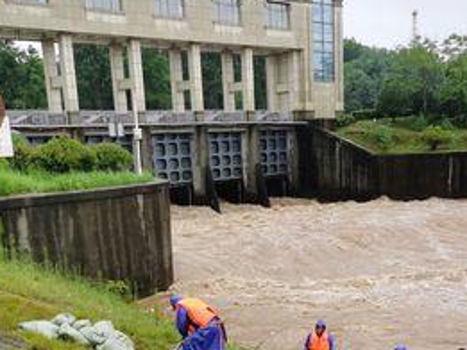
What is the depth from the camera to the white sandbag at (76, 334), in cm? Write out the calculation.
Edge pixels: (59, 329), (89, 341)
Real span across the view ≈ 39.5 cm
Span in pixels = √((89 − 59)² + (341 − 329)²) = 32 px
Focal length ≈ 590 px
Depth = focal length × real span / span in pixels = 590 × 39.5 / 32 = 728.3 cm
